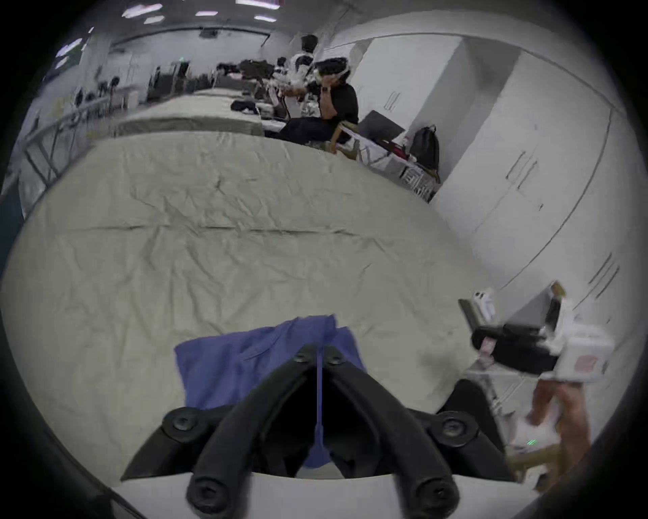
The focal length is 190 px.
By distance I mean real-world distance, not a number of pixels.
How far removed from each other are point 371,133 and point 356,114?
1.507ft

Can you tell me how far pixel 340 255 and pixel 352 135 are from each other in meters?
1.060

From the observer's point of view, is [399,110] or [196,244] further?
[399,110]

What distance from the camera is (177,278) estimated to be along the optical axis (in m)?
0.241

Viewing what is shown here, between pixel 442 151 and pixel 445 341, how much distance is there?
235.7cm

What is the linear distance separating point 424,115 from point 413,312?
2.047 meters

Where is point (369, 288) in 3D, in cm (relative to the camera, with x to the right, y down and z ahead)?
(9.4, 5.9, 39.0)

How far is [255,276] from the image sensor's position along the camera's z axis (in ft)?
1.004

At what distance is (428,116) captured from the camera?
1.423 metres

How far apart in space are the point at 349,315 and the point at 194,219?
0.356m

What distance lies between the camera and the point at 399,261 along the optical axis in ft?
1.653

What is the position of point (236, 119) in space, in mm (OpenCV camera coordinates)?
(-592, -950, 977)

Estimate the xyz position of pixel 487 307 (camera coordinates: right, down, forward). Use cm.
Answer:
(58.2, 16.9, 51.0)

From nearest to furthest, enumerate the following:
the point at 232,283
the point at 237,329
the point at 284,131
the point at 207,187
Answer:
1. the point at 237,329
2. the point at 232,283
3. the point at 207,187
4. the point at 284,131

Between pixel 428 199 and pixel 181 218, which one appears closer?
pixel 181 218

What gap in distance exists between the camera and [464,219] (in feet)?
3.865

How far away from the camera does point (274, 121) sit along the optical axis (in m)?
1.828

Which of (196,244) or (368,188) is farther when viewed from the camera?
(368,188)

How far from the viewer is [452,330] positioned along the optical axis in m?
0.399

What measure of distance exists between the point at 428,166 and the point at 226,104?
2.154 meters

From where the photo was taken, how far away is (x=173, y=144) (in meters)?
0.488

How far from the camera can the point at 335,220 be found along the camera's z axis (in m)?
0.514

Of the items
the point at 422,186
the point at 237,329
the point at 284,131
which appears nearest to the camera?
the point at 237,329
